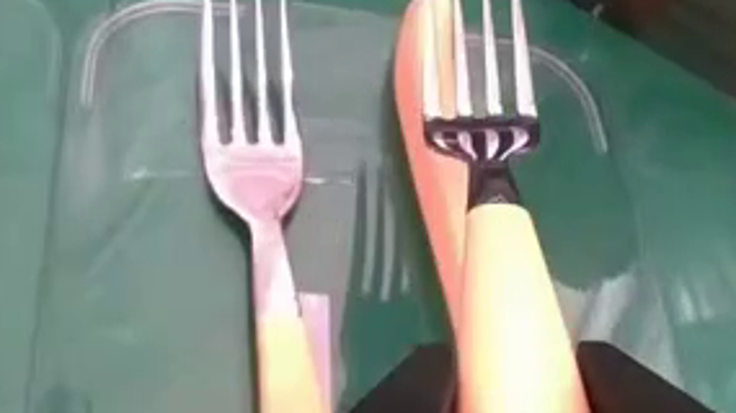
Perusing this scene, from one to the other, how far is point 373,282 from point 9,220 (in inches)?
3.32

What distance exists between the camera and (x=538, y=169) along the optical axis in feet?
0.769

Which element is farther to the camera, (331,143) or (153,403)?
(331,143)

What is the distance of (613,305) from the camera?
21.6 cm

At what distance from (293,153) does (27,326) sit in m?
0.074

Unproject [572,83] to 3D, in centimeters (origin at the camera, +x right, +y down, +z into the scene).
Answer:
(6.3, -3.8, 25.5)

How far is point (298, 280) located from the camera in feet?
0.647

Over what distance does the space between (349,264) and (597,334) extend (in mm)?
66

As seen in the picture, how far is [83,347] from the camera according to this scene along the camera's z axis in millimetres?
183

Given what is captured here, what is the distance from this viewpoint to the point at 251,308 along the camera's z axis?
0.641 ft

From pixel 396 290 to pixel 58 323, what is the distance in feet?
0.249

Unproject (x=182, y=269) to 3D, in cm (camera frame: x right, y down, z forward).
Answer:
(-4.3, 1.5, 19.7)

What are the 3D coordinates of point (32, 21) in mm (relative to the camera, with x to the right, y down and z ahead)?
(-87, -48, 225)

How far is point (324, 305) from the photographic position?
7.68 inches

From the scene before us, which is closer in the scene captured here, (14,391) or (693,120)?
(14,391)

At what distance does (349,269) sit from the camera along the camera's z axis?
0.660ft

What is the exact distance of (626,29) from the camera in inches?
10.64

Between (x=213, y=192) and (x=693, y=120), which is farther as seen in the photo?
(x=693, y=120)

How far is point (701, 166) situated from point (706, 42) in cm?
4.3

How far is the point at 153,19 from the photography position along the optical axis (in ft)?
0.765
